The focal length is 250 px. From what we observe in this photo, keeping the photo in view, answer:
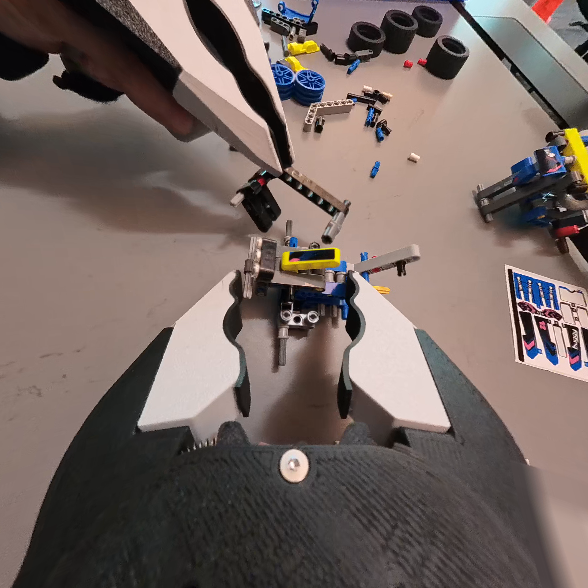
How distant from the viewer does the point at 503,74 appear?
0.33 meters

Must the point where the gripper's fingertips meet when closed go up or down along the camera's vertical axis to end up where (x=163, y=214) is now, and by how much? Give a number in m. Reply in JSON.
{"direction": "up", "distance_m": 0.043}

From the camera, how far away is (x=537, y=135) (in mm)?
294

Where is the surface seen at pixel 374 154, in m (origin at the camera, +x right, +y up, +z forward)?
(0.078, 0.135, 0.238)

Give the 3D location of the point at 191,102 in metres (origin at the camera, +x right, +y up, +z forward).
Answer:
(-0.047, 0.089, 0.114)

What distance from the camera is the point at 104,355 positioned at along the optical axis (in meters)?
0.14

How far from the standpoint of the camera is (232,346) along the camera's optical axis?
3.22 inches

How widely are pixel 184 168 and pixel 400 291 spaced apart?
196mm

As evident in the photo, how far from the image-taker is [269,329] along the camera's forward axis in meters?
0.16

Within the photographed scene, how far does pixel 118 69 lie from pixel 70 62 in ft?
0.21

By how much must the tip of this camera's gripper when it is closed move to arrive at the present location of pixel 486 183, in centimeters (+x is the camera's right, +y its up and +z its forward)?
(19.4, 9.7, 9.7)

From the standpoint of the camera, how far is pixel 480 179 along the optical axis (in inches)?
9.83

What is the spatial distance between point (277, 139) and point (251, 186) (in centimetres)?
3.1

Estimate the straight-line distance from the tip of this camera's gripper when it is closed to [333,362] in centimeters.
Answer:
6.6

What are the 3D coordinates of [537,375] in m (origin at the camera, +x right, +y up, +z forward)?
(0.180, -0.060, 0.182)

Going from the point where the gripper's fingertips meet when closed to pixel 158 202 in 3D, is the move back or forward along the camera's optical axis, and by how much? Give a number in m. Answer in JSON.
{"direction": "forward", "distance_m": 0.030}

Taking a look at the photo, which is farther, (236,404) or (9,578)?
(9,578)

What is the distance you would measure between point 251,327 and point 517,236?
0.26m

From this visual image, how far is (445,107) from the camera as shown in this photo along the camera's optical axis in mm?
285

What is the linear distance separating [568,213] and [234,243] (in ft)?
0.99

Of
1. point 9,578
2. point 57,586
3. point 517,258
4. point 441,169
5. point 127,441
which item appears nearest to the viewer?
point 57,586

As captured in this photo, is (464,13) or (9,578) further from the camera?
(464,13)

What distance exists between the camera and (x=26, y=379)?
132 mm

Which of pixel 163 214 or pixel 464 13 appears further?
pixel 464 13

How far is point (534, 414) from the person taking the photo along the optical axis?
171 millimetres

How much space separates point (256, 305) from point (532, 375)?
208 millimetres

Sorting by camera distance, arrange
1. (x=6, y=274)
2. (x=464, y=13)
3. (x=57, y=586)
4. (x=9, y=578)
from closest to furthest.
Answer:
(x=57, y=586), (x=9, y=578), (x=6, y=274), (x=464, y=13)
